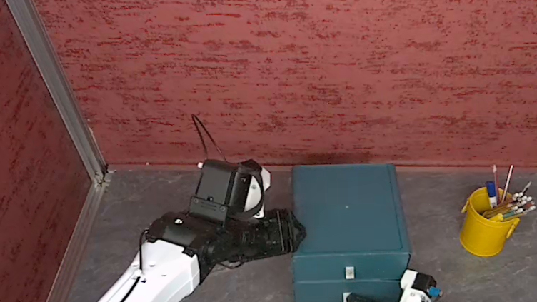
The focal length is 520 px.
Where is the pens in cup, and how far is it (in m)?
(509, 204), 0.956 m
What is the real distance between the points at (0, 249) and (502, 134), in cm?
104.9
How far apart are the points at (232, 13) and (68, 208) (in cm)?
56.5
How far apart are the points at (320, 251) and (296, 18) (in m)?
0.46
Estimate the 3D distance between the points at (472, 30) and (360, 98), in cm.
26.1
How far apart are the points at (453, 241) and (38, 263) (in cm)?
84.7
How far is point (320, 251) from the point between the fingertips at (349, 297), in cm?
11.9
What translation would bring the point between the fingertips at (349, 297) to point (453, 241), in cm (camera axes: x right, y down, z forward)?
23.4, -8.5, 22.1
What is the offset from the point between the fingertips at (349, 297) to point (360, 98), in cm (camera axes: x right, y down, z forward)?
3.7, -39.2, 23.5
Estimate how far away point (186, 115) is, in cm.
115.2
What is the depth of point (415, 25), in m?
0.98
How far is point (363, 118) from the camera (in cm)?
115.8
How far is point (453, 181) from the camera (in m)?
1.23
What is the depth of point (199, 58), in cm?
103.7
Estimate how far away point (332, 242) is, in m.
0.82
